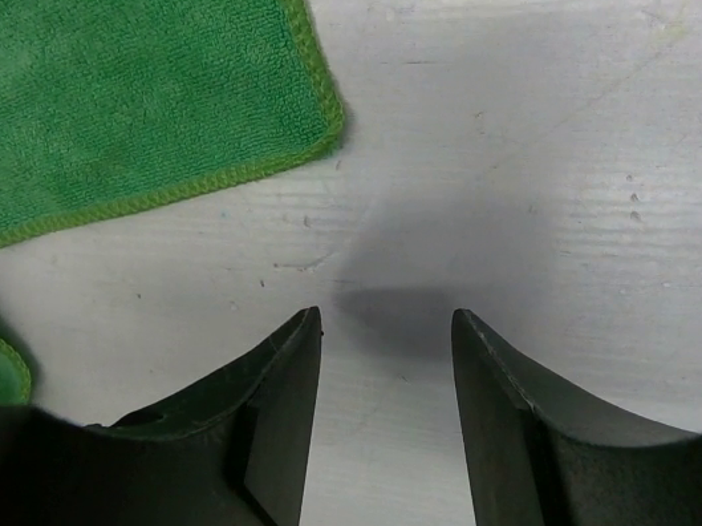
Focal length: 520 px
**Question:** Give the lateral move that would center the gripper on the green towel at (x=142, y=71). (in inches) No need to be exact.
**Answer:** 3 in to the left

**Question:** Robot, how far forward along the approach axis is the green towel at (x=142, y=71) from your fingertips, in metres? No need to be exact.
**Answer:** 0.05 m

